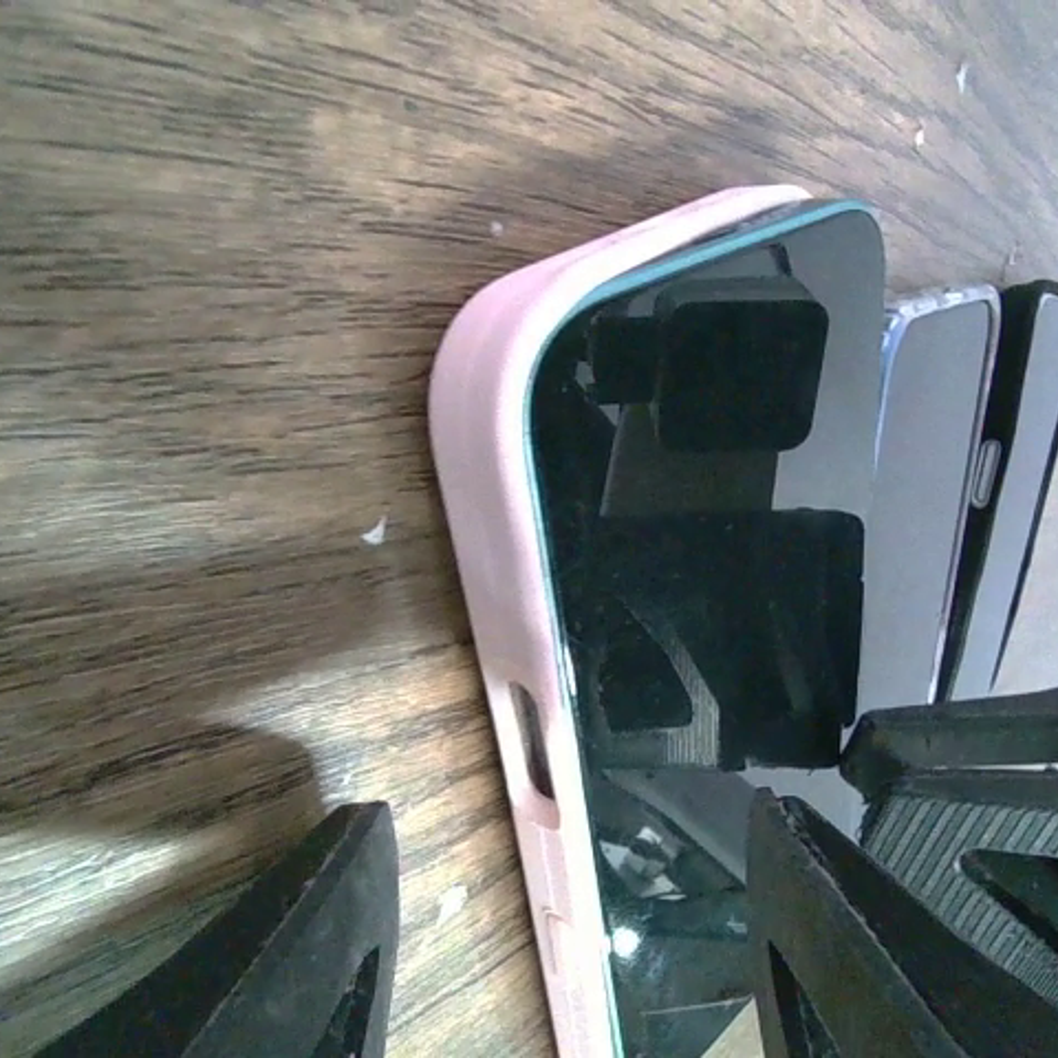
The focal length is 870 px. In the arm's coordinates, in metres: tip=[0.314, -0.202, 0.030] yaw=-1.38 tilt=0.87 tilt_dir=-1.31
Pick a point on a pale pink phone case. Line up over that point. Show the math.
Pale pink phone case: at (519, 627)
Spot straight below the gripper: (436, 772)
Offset right in the image ≈ 0.004 m
Offset up in the image ≈ 0.023 m
Image right, in the arm's axes = (cos(yaw), sin(yaw)) = (cos(-1.38), sin(-1.38)) = (0.190, -0.982)
Image up, in the arm's axes = (-sin(yaw), cos(yaw)) = (0.982, 0.190)
Move = offset right × image right + offset up × image up = 0.004 × (0.190, -0.982) + 0.023 × (0.982, 0.190) = (0.023, 0.000) m
Goal = tip + move = (0.314, -0.202) + (0.023, 0.000) = (0.337, -0.202) m
Distance to move = √(0.023² + 0.000²) = 0.023 m
Lined up before the move (within 0.02 m)? 0.023 ≥ 0.02, so no
